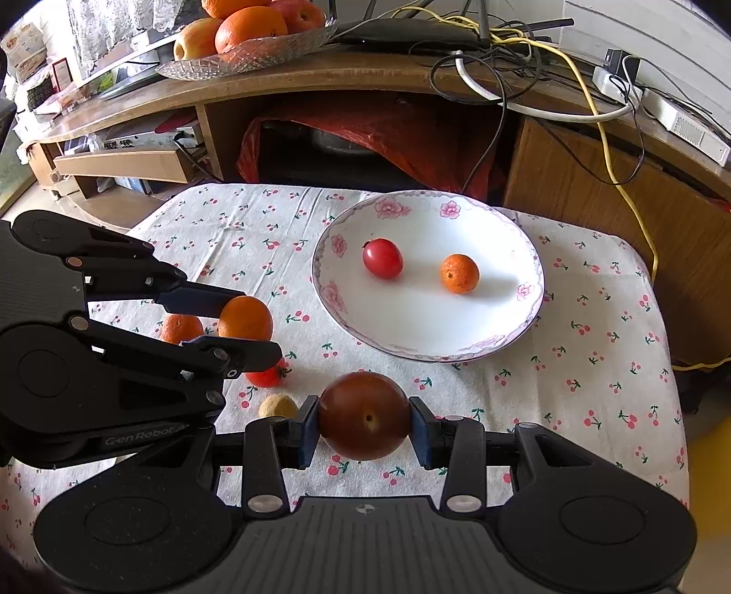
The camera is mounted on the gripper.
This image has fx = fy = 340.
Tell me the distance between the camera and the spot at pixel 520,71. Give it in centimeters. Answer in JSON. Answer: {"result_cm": 26.7}
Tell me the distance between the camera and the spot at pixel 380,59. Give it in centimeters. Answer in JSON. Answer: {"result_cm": 29.1}
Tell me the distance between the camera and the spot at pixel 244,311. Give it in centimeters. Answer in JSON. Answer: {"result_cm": 17.2}
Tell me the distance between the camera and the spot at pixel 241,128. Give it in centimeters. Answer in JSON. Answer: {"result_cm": 42.4}
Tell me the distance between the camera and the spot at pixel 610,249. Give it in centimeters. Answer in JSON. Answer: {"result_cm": 28.0}
